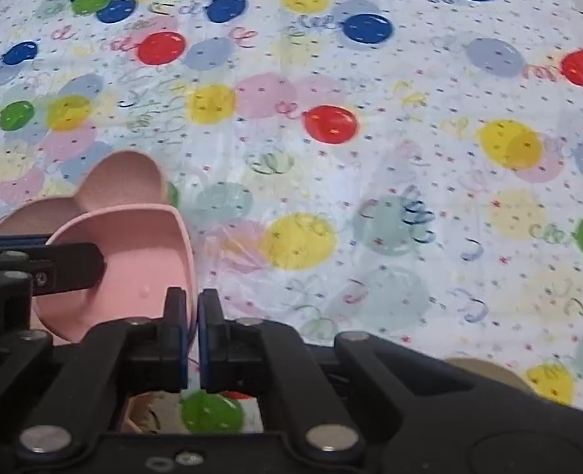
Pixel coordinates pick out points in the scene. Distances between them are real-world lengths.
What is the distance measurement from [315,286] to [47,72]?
13.85 inches

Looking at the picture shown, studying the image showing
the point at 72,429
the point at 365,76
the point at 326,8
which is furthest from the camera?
the point at 326,8

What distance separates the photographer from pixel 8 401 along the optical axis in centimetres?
6.4

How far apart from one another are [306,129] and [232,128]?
0.059m

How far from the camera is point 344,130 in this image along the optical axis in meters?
0.367

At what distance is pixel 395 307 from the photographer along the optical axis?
0.314 meters

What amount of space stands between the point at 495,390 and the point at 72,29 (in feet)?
1.738

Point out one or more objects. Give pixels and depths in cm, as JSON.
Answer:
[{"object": "plate", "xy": [117, 179], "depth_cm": 31.1}]

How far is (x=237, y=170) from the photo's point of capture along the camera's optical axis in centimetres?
36.4

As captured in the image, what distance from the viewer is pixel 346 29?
405 mm

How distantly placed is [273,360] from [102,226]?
111mm

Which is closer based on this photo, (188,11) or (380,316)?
(380,316)

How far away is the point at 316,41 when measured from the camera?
0.403 meters

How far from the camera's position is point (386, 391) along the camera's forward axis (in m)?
0.075

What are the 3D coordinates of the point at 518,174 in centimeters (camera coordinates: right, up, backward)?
(17.3, 4.1, -33.6)

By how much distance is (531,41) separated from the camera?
0.378m

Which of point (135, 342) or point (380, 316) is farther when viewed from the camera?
point (380, 316)

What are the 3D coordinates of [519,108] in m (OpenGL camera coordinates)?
(0.190, 0.096, -0.356)
